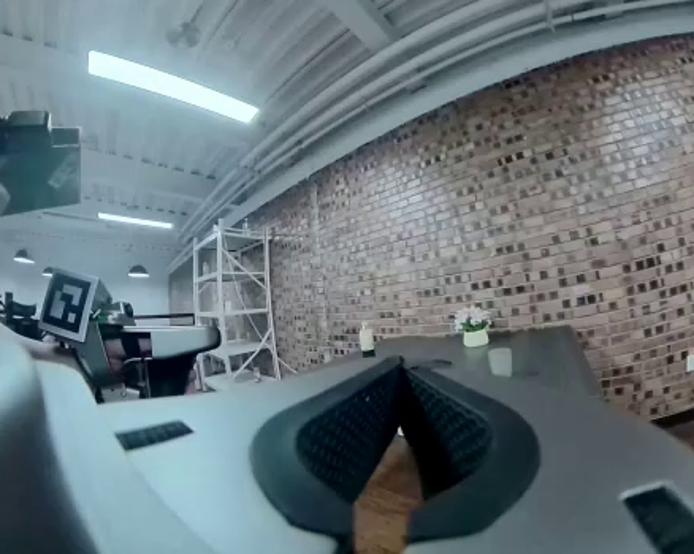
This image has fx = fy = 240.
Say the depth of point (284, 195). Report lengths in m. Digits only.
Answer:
2.697
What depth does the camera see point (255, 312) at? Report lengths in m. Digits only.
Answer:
2.804
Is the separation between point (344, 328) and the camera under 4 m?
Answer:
Yes.
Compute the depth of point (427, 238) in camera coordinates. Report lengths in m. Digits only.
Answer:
1.505
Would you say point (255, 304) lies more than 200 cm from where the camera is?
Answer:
Yes.
